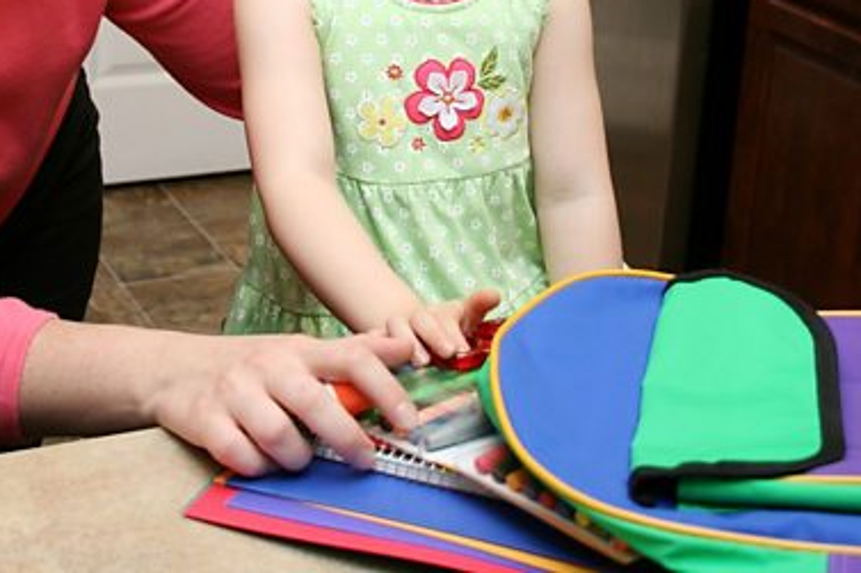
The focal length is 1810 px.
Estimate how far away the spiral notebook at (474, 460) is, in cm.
97.3
